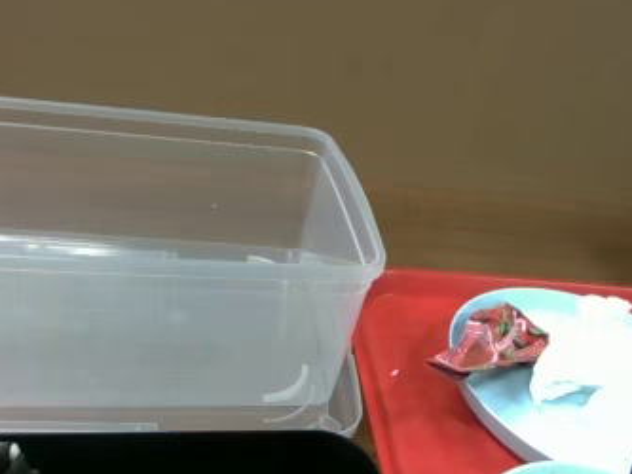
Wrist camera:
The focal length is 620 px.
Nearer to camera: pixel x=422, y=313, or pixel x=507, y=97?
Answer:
Pixel x=422, y=313
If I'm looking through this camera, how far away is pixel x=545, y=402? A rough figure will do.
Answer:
366 millimetres
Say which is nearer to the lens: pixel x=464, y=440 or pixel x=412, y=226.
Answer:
Pixel x=464, y=440
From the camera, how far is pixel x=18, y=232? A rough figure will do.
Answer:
422 millimetres
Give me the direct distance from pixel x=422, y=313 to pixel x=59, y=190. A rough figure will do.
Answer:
259 millimetres
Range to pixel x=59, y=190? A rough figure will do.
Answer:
413 millimetres
